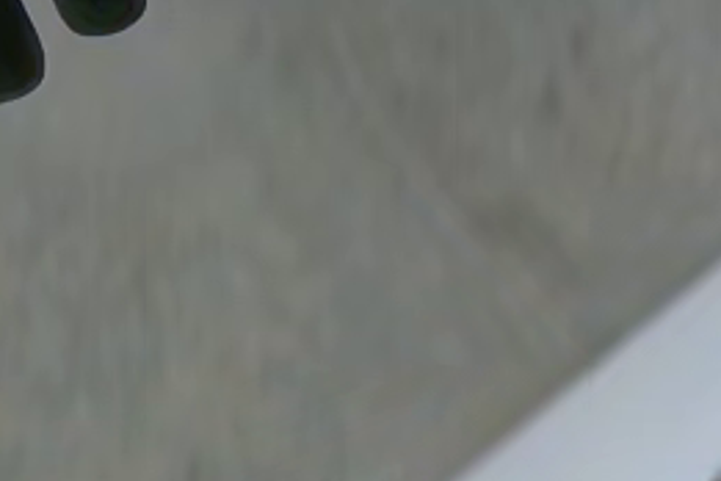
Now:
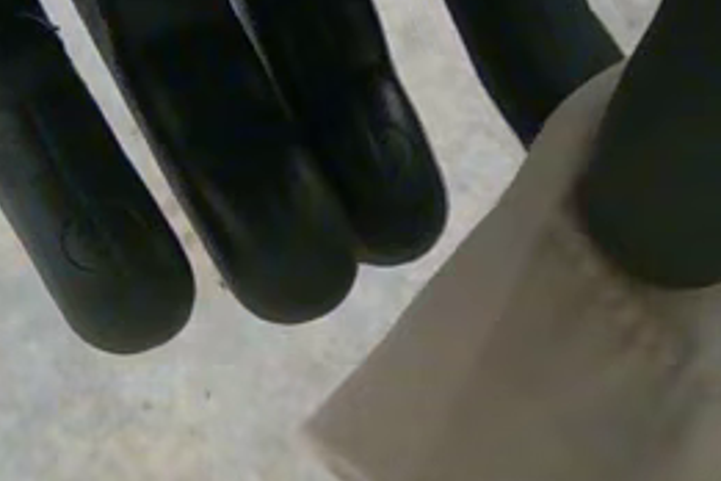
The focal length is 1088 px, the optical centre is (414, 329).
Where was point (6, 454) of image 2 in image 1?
out of view
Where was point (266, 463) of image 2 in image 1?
out of view
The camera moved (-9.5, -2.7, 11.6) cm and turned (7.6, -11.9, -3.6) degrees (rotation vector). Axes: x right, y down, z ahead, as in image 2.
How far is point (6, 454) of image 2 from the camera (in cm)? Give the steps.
Same point in image 1: out of view, so can't triangulate
Estimated depth ≈ 49.7 cm
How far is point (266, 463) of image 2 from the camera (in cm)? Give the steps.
Same point in image 1: out of view, so can't triangulate
Estimated depth ≈ 50.2 cm
